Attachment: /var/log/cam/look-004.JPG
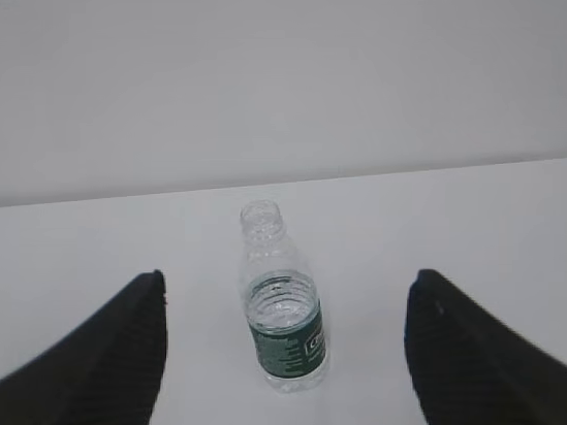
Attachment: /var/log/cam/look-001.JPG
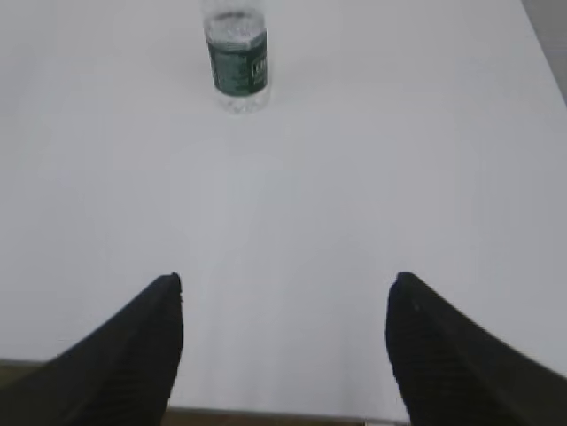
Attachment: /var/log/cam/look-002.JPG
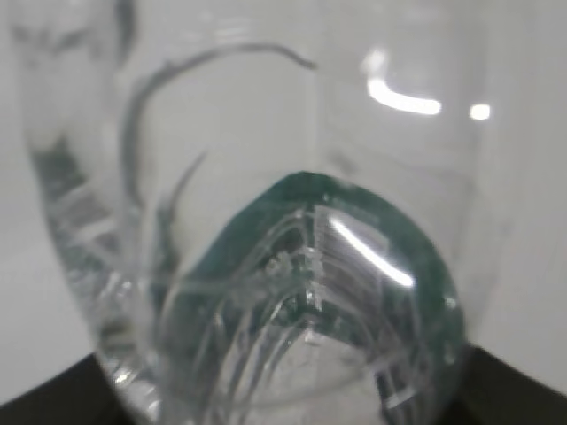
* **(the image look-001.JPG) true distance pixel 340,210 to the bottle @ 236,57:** 17.7 cm
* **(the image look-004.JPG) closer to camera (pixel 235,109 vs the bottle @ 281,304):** the bottle @ 281,304
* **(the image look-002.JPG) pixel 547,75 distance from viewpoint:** 31.8 cm
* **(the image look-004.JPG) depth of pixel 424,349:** 10.6 cm
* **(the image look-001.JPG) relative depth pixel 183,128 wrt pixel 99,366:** 39.2 cm
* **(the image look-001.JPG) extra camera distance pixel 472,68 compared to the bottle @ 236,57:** 10.0 cm
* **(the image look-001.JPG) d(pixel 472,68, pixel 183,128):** 34.7 cm
